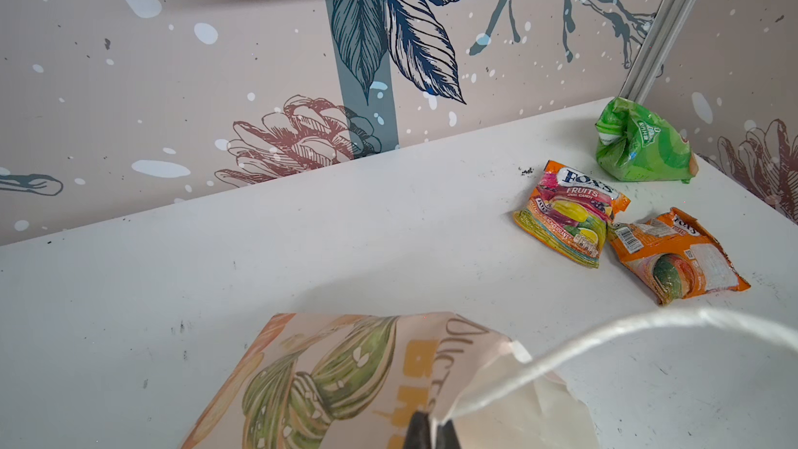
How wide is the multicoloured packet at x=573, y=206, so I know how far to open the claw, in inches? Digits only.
4.5
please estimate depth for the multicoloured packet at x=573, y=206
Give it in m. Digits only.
0.471
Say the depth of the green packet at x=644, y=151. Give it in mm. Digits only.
504
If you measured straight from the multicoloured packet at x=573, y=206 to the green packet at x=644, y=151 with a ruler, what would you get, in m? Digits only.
0.153
